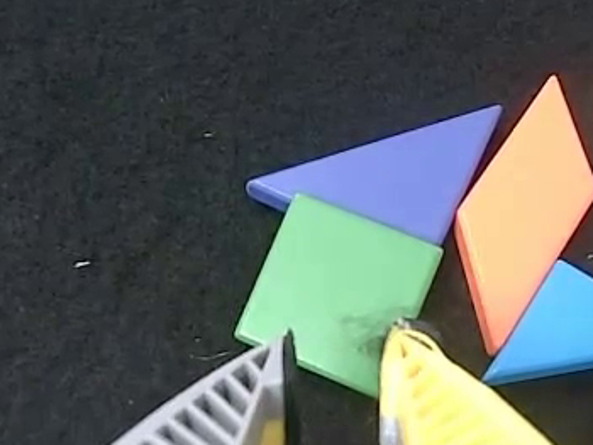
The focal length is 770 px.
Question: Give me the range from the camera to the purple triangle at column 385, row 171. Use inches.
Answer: 7.0 inches.

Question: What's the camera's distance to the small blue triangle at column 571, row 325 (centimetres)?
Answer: 16.2 centimetres.

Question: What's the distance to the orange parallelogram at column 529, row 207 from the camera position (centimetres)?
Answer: 17.2 centimetres.

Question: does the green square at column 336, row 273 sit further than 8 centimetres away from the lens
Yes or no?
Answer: Yes.

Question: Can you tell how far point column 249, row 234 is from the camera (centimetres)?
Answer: 18.0 centimetres.

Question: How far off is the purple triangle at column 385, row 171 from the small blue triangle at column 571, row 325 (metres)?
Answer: 0.053 metres.

